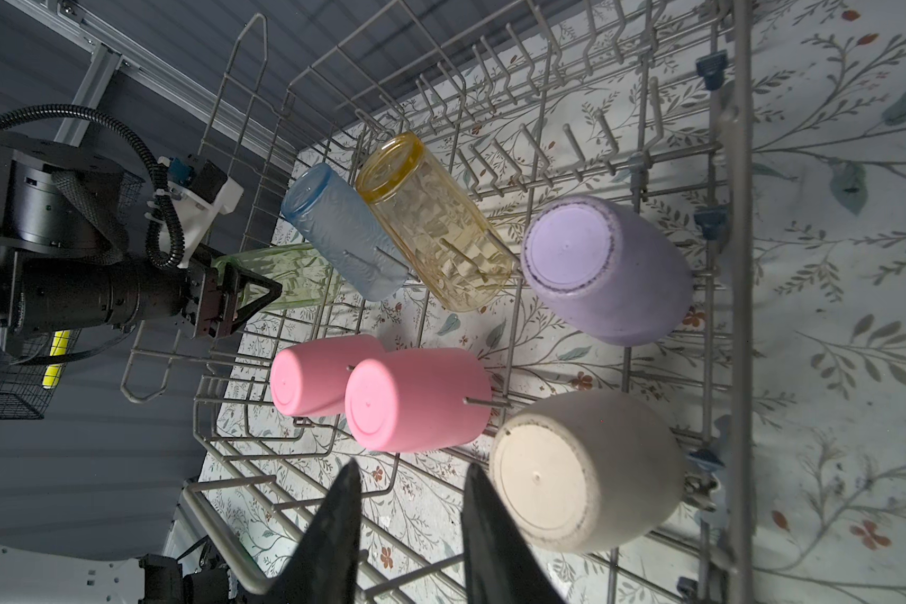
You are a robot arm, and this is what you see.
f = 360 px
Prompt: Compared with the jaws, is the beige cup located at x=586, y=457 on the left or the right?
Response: right

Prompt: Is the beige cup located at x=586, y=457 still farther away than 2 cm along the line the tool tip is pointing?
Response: yes

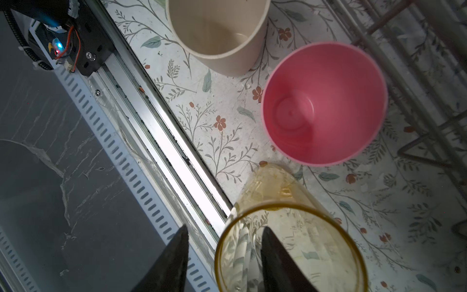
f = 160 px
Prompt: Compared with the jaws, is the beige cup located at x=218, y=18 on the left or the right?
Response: left

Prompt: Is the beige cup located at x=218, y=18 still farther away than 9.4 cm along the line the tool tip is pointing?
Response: yes

